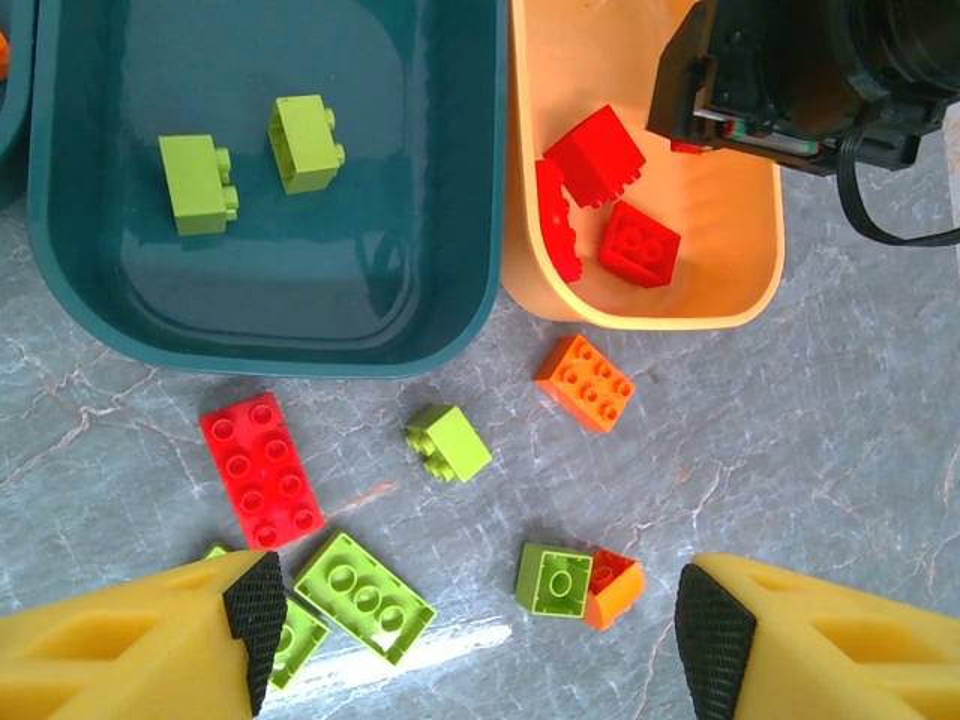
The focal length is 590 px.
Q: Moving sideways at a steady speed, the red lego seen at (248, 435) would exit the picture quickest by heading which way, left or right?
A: Left.
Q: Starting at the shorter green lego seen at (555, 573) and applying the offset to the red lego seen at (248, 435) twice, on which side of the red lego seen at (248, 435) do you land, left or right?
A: Left.
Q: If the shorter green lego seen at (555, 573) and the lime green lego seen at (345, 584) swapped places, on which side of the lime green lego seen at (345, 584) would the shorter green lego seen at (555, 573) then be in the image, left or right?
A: Left.
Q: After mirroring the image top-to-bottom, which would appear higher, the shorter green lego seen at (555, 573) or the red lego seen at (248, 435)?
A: The shorter green lego.
